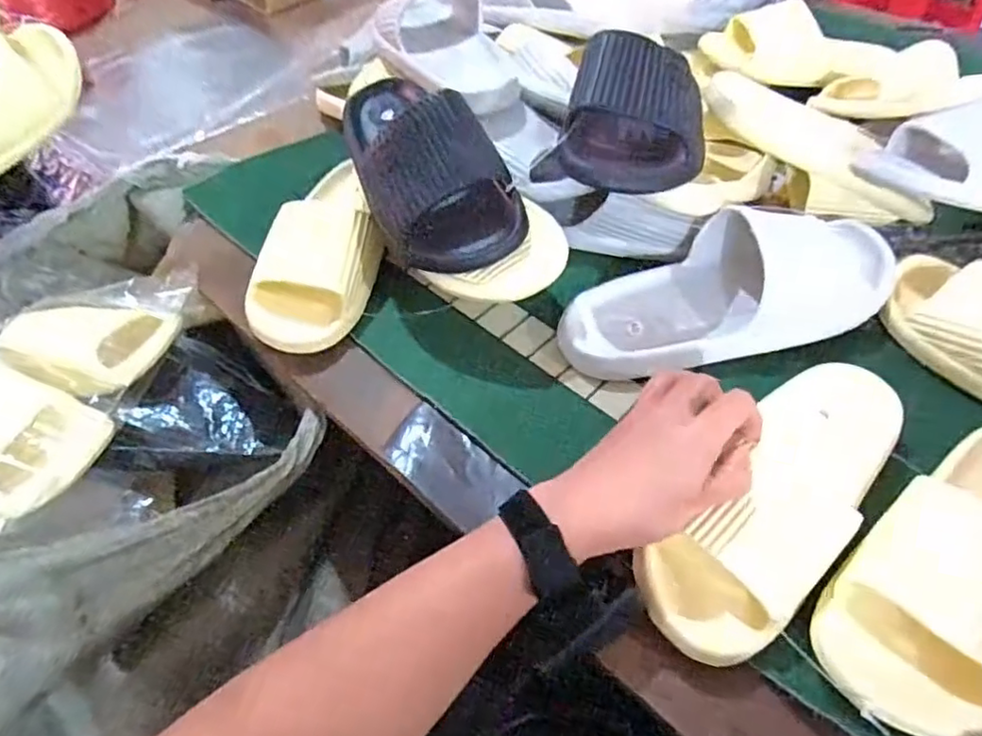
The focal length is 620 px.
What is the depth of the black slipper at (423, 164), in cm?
53.2
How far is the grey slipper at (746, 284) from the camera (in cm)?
49.9
